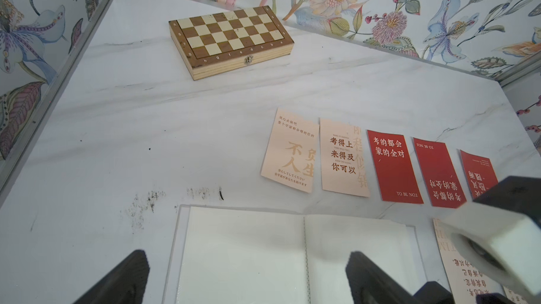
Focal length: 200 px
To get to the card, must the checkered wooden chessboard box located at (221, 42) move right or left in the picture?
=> Right
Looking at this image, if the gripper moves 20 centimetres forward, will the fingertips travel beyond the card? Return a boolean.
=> False
